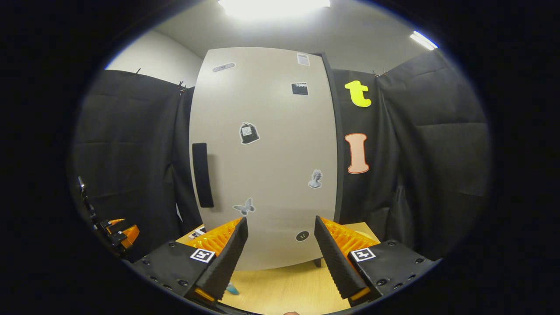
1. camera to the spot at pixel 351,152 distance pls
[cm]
86.4 centimeters
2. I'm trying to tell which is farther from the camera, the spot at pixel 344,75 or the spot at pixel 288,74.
The spot at pixel 344,75
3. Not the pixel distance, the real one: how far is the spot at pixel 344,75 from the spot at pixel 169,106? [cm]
155.9 centimeters
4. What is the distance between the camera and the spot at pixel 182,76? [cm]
124.8 centimeters
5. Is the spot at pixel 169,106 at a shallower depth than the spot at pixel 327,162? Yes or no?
No
